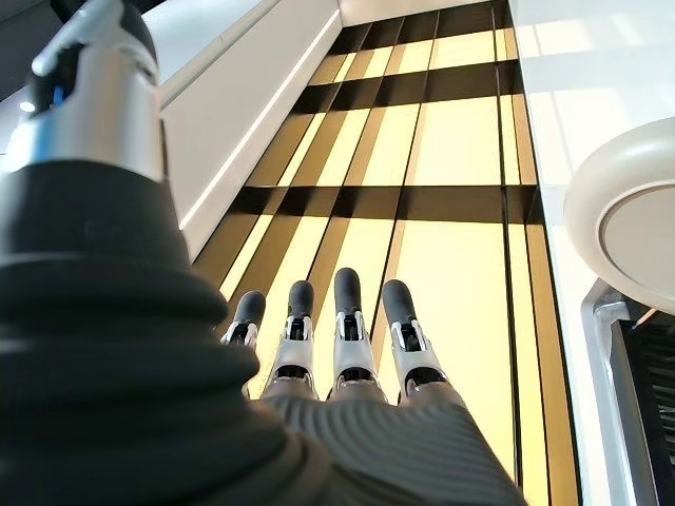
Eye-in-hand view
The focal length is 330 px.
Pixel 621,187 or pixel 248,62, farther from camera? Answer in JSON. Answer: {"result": "pixel 248,62"}
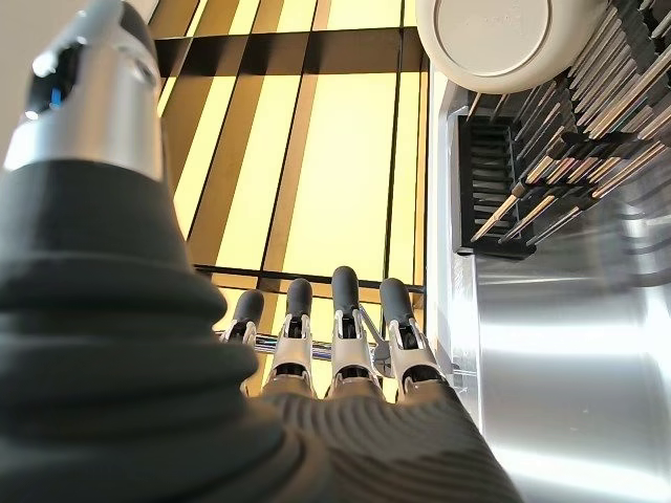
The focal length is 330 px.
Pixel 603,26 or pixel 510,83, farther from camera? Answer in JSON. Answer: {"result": "pixel 510,83"}
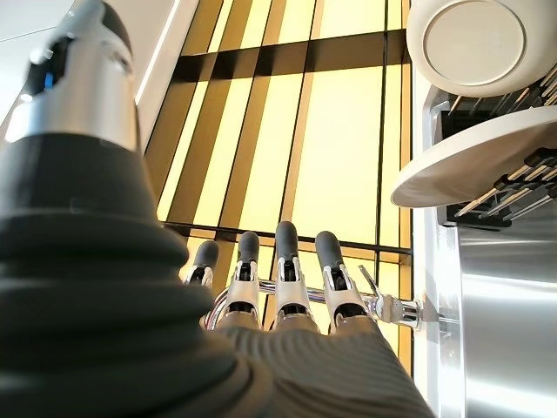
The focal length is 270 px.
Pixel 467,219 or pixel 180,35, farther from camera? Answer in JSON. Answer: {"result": "pixel 180,35"}
